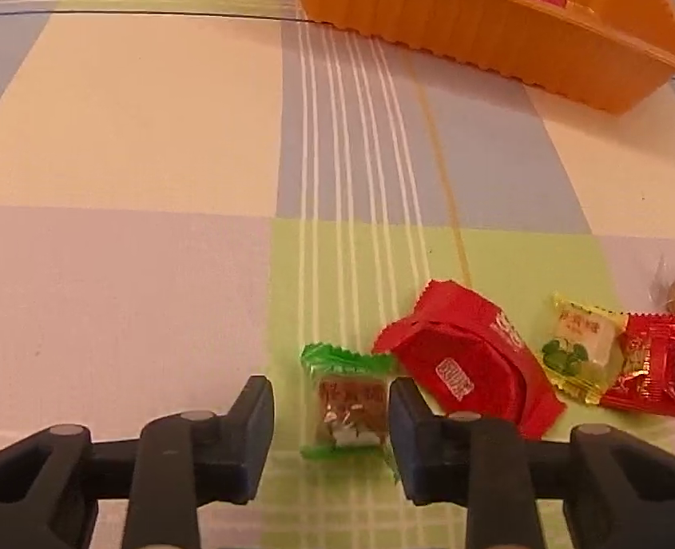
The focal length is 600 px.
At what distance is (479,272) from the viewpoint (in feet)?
0.776

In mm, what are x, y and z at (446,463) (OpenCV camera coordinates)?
(19, 32, 97)

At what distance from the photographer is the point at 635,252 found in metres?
0.261

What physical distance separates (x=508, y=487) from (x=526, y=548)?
0.014 metres

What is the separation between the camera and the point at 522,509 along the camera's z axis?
2.84 inches

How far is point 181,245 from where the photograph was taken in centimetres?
22.1

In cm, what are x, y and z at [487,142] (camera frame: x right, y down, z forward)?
(7.8, -6.8, 29.6)

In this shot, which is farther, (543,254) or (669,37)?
(669,37)

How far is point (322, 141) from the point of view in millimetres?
275

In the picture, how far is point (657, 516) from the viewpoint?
6.5cm

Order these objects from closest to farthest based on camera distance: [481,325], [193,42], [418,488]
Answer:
[418,488], [481,325], [193,42]

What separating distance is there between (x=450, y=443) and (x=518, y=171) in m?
0.212

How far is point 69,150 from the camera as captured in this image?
24.4 centimetres

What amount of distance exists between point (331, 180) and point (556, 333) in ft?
0.379

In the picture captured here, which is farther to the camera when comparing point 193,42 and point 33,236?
point 193,42

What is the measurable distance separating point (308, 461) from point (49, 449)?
10.0 cm

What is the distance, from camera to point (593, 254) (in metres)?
0.255

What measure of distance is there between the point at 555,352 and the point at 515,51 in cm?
19.7

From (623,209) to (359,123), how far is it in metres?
0.143

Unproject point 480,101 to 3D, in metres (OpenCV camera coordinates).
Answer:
(0.081, -0.097, 0.320)

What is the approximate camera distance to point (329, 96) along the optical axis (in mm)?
299

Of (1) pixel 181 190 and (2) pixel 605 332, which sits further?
(1) pixel 181 190

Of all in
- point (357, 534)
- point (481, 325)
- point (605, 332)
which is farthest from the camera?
point (605, 332)
